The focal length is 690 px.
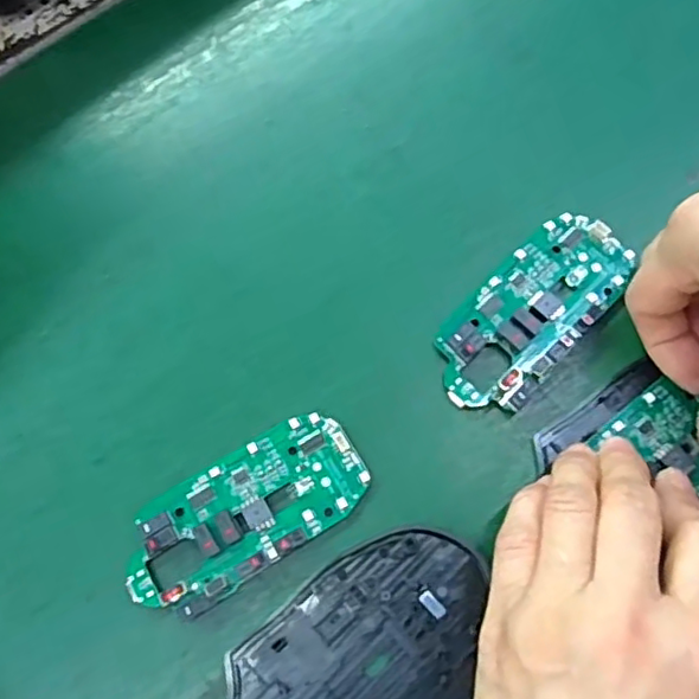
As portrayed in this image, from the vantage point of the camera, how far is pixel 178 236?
12.33 inches

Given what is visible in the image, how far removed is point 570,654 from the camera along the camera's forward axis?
0.630ft

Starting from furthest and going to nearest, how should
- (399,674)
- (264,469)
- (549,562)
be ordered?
1. (264,469)
2. (399,674)
3. (549,562)

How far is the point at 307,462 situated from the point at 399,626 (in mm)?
70

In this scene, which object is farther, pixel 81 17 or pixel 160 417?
pixel 81 17

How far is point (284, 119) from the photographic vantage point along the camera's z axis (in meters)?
0.326

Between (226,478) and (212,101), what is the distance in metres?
0.179

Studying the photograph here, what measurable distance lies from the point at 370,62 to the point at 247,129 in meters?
0.070

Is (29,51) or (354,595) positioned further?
(29,51)

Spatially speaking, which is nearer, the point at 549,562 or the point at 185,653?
the point at 549,562

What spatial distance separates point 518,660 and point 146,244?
0.226 meters

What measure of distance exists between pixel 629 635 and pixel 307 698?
0.120 m

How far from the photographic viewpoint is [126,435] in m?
0.293

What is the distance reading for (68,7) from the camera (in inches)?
13.54

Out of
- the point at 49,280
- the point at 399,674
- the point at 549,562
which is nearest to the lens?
the point at 549,562

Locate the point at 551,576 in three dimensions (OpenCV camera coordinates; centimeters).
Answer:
(6.1, 6.8, 21.0)

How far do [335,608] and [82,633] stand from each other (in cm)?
9.8

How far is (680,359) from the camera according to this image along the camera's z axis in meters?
0.266

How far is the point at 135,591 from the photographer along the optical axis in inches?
10.34

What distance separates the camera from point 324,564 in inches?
10.48

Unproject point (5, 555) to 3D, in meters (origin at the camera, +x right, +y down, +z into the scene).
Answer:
(-0.139, 0.083, 0.280)

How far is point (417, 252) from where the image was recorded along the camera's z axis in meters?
0.314

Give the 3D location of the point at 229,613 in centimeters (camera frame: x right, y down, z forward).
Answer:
(-4.6, 10.0, 26.3)
